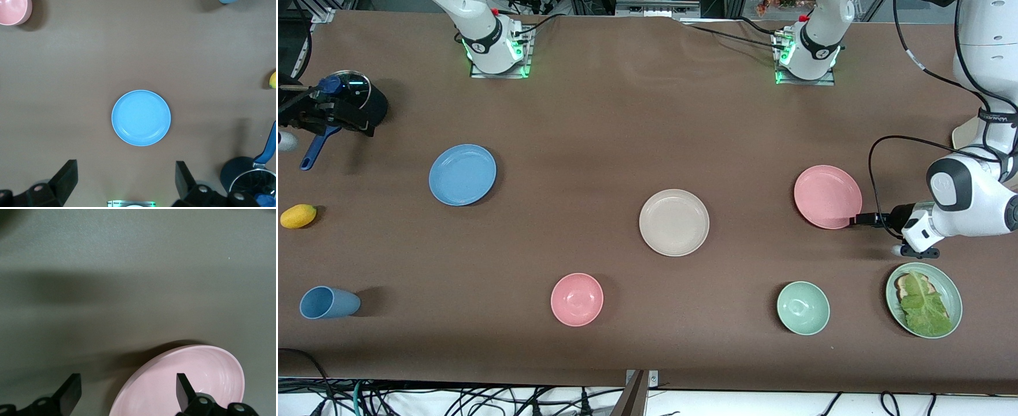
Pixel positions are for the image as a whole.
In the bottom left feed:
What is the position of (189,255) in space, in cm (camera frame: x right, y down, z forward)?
(5.4, -6.3, 17.8)

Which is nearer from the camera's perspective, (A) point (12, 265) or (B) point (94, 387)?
(A) point (12, 265)

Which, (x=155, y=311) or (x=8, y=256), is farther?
(x=155, y=311)

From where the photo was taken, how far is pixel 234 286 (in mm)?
209

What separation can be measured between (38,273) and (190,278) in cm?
15.0

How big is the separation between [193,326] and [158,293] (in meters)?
0.07

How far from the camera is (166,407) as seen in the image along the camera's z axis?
230 mm

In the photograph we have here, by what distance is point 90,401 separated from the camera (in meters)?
0.19

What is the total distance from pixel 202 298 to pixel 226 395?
0.16 metres

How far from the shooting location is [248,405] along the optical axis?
9.7cm

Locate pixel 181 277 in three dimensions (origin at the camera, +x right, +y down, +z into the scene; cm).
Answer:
(4.6, -4.0, 18.2)

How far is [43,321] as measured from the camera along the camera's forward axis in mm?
152

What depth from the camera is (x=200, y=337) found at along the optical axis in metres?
0.22

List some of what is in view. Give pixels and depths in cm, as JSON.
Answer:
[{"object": "pink plate", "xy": [194, 369], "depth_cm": 22.5}]

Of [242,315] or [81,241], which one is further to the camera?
[242,315]

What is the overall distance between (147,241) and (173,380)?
173 millimetres

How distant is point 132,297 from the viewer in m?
0.17

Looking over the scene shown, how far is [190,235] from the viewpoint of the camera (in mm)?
172
